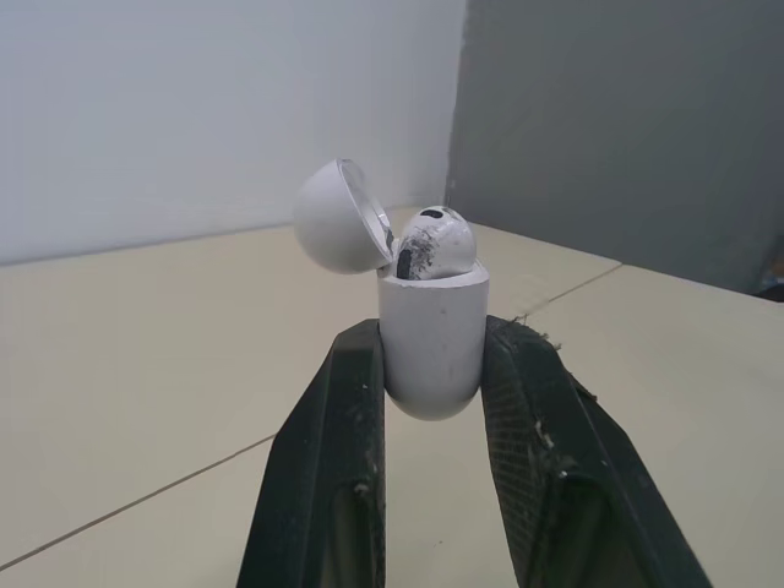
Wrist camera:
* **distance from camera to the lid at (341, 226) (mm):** 79
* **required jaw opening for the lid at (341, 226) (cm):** 1.6
